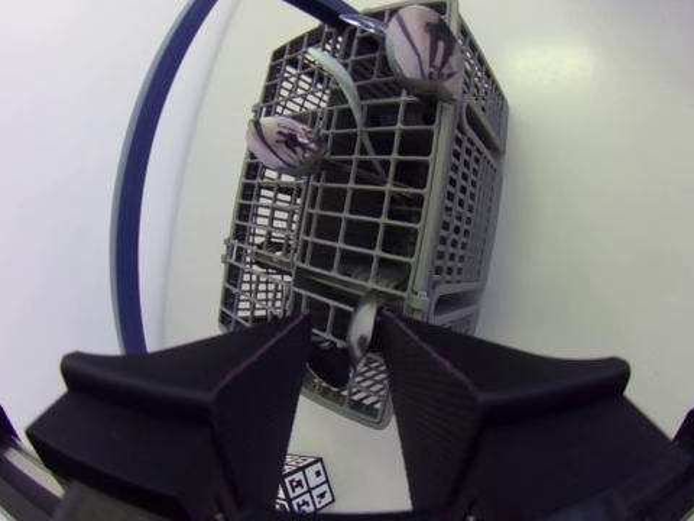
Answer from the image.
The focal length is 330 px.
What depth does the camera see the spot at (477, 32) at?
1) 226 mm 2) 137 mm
1)
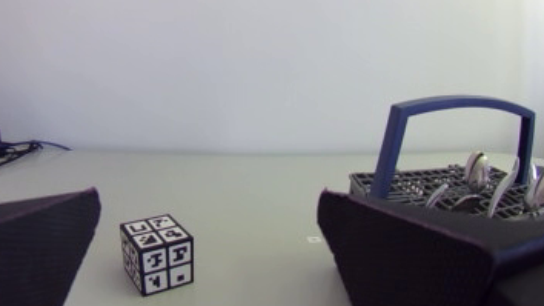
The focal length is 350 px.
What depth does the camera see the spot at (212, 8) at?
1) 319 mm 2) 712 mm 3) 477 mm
2)
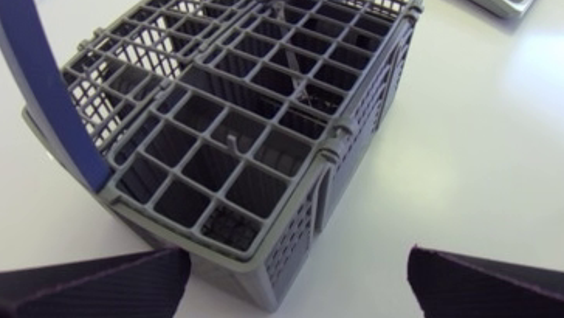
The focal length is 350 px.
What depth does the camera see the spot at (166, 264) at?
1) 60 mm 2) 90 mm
2)
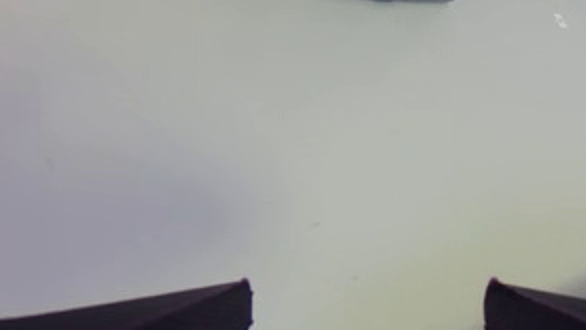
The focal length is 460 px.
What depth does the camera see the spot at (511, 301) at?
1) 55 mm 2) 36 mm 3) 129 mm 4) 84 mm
4)
